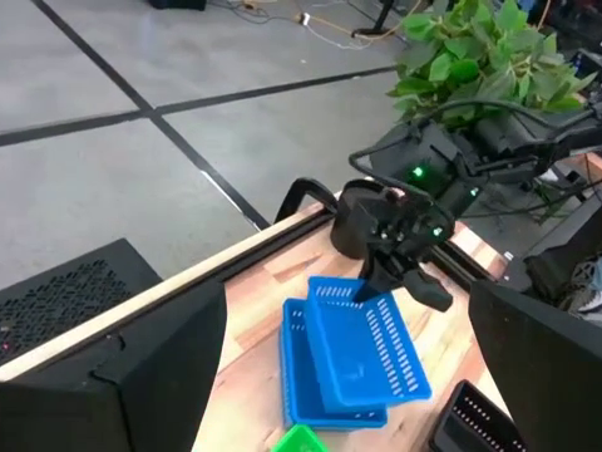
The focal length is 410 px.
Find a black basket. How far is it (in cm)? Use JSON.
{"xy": [475, 428], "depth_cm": 54.3}
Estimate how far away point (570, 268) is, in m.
0.639
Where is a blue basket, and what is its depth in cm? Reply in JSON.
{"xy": [370, 371], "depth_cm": 49.5}
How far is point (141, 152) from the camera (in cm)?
202.6
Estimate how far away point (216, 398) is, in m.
0.465
